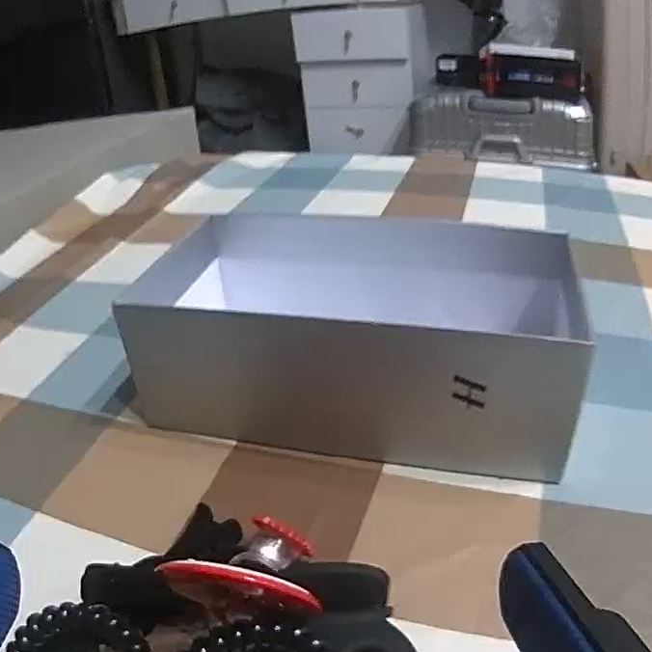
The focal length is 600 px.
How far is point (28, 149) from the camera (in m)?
0.66
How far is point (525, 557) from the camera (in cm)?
9.9
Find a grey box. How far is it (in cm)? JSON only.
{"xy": [426, 343], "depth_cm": 19.2}
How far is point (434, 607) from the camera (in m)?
0.18
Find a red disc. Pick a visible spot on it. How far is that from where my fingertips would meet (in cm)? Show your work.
Where the fingertips would meet: pixel (268, 539), depth ~ 12.9 cm
Red disc: pixel (286, 534), depth ~ 18.9 cm
Ahead = object depth - fingertip depth = 18.9 - 12.9 = 6.0 cm
Right of the fingertips ~ 0.7 cm
Down from the fingertips ~ 1.5 cm
Straight-line distance = sqrt(ahead**2 + right**2 + down**2) = sqrt(6.0**2 + 0.7**2 + 1.5**2) = 6.2 cm
